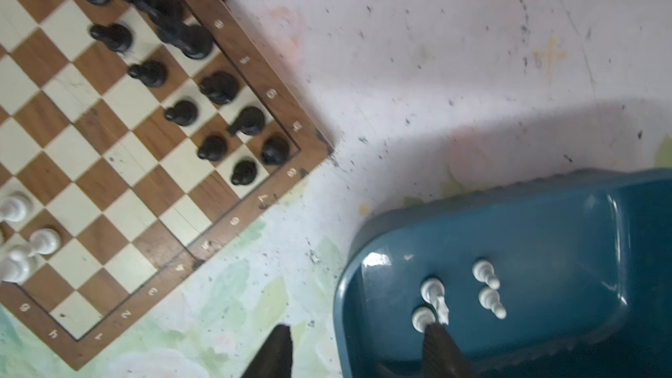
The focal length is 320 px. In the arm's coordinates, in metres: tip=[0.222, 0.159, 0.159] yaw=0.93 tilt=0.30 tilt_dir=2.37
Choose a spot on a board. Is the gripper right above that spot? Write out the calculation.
Board: at (8, 72)
Where the gripper would land: (345, 193)
Gap right in the image ~ -0.207 m
Gap up in the image ~ 0.082 m
Image right, in the arm's axes = (cos(yaw), sin(yaw)) = (cos(0.93), sin(0.93)) = (0.598, 0.802)
Image up, in the arm's axes = (-sin(yaw), cos(yaw)) = (-0.802, 0.598)
Move = gap right * image right + gap up * image up = -0.207 * (0.598, 0.802) + 0.082 * (-0.802, 0.598) = (-0.190, -0.117) m
Target = tip + move = (0.222, 0.159) + (-0.190, -0.117) = (0.032, 0.042) m
Length of the move = sqrt((-0.190)**2 + (-0.117)**2) = 0.223 m
Lined up (within 0.02 m)? 0.223 >= 0.02, so no
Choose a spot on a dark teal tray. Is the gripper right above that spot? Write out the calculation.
Dark teal tray: at (608, 249)
Where the gripper would land: (345, 193)
Gap right in the image ~ 0.211 m
Gap up in the image ~ -0.049 m
Image right, in the arm's axes = (cos(yaw), sin(yaw)) = (cos(0.93), sin(0.93)) = (0.598, 0.802)
Image up, in the arm's axes = (-sin(yaw), cos(yaw)) = (-0.802, 0.598)
Move = gap right * image right + gap up * image up = 0.211 * (0.598, 0.802) + (-0.049) * (-0.802, 0.598) = (0.165, 0.140) m
Target = tip + move = (0.222, 0.159) + (0.165, 0.140) = (0.387, 0.299) m
Length of the move = sqrt(0.165**2 + 0.140**2) = 0.216 m
Lined up (within 0.02 m)? 0.216 >= 0.02, so no
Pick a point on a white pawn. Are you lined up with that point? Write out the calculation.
White pawn: at (15, 209)
Where the gripper would land: (345, 193)
Gap right in the image ~ -0.209 m
Gap up in the image ~ 0.003 m
Image right, in the arm's axes = (cos(yaw), sin(yaw)) = (cos(0.93), sin(0.93)) = (0.598, 0.802)
Image up, in the arm's axes = (-sin(yaw), cos(yaw)) = (-0.802, 0.598)
Move = gap right * image right + gap up * image up = -0.209 * (0.598, 0.802) + 0.003 * (-0.802, 0.598) = (-0.127, -0.166) m
Target = tip + move = (0.222, 0.159) + (-0.127, -0.166) = (0.095, -0.007) m
Length of the move = sqrt((-0.127)**2 + (-0.166)**2) = 0.209 m
Lined up (within 0.02 m)? 0.209 >= 0.02, so no
